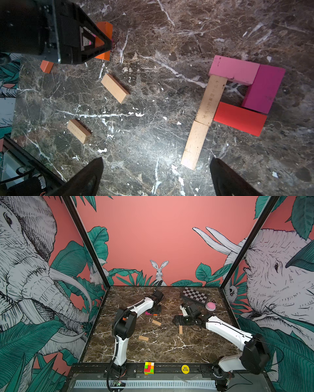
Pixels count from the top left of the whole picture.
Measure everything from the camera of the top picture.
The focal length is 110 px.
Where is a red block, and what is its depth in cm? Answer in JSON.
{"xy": [239, 119], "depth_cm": 16.1}
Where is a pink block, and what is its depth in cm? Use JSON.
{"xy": [234, 70], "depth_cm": 16.6}
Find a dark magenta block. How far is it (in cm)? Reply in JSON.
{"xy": [264, 88], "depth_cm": 15.2}
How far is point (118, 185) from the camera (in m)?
0.256
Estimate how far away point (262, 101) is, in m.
0.153
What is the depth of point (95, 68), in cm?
28.7
